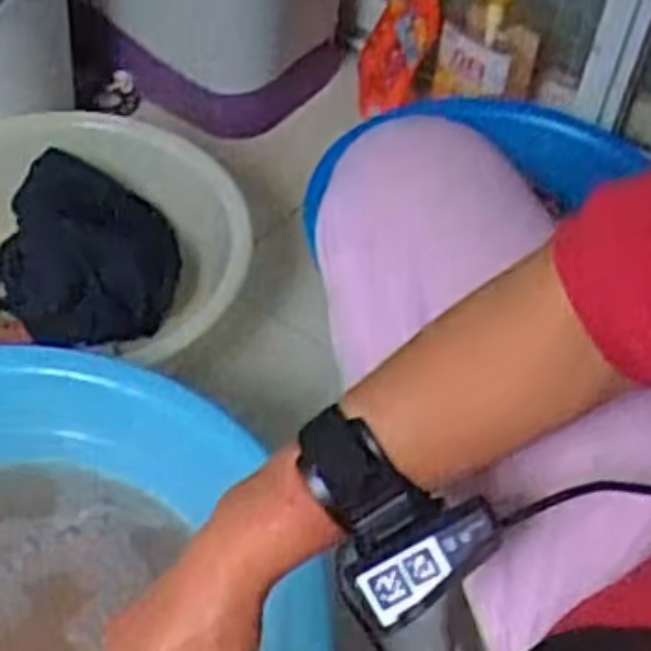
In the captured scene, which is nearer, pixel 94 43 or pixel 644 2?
pixel 644 2

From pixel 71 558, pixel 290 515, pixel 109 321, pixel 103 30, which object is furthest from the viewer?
pixel 103 30

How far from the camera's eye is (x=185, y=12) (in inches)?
45.68

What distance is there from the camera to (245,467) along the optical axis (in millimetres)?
859

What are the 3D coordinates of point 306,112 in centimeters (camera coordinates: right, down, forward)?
(-2.2, -24.2, 128.9)

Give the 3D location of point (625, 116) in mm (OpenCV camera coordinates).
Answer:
(311, -216, 1190)

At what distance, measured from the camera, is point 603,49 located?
115.1 centimetres

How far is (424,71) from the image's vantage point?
1.21m

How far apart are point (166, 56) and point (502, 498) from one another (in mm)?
835

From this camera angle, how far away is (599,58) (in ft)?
3.79

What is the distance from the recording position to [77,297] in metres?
1.05

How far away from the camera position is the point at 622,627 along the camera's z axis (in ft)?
1.31

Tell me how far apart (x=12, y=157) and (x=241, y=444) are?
0.40 m

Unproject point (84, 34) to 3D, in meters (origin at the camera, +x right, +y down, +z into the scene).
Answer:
(-0.258, -0.310, 1.196)

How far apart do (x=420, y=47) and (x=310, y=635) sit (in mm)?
756

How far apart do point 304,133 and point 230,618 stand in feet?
2.99

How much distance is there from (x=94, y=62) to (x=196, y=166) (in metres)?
0.17

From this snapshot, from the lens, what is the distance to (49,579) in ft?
2.62

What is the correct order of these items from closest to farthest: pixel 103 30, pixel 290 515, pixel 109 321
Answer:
1. pixel 290 515
2. pixel 109 321
3. pixel 103 30

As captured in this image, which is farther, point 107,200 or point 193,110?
point 193,110

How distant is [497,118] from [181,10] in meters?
0.34

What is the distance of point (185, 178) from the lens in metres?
1.22

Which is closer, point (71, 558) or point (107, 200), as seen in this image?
point (71, 558)
